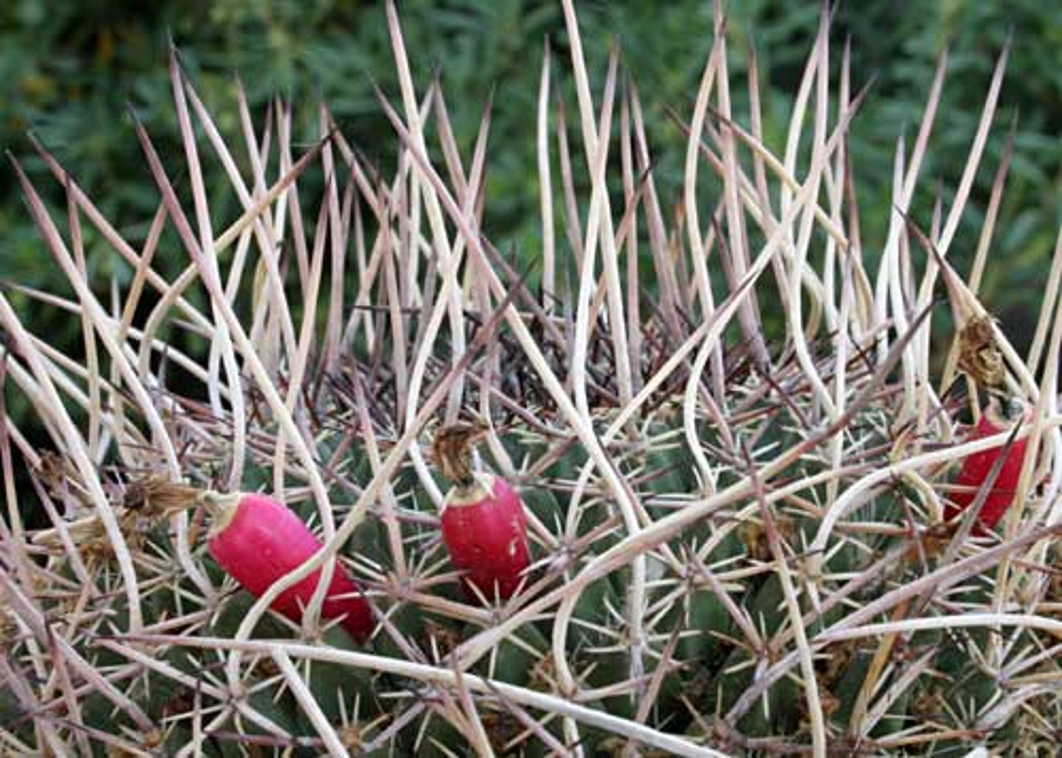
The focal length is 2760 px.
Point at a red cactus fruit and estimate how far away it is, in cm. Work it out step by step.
Pixel: (481, 521)
Edge pixels: (453, 427), (504, 597)
Size in pixels = sqrt((504 - 453)^2 + (597 - 427)^2) = 177 px
True size: about 1.9 cm
Distance = focal length * true size / size in pixels = 2760 * 1.9 / 177 = 29.6 cm
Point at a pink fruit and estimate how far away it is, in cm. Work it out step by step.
Pixel: (277, 555)
Edge pixels: (209, 502), (370, 631)
Size in pixels = sqrt((370 - 209)^2 + (631 - 502)^2) = 206 px
True size: about 2.2 cm
Distance = focal length * true size / size in pixels = 2760 * 2.2 / 206 = 29.5 cm
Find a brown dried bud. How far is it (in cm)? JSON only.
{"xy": [160, 495], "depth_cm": 29.7}
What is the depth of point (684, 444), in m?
0.322
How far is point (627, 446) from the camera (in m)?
0.319
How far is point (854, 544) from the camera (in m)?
0.314
